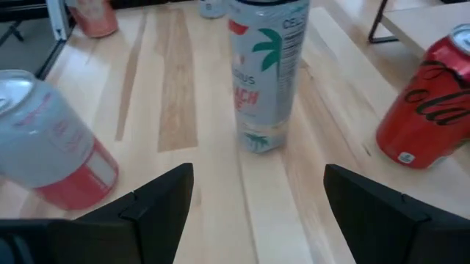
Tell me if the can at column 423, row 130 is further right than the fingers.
Yes.
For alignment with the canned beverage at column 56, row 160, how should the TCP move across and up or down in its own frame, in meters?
Move 0.145 meters to the left and 0.024 meters down.
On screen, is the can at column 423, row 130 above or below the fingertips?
In the frame, the can at column 423, row 130 is above the fingertips.
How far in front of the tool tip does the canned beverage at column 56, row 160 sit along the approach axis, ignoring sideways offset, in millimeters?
Looks like 60 millimeters.
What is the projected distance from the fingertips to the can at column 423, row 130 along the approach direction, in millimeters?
Around 92 millimeters to go.
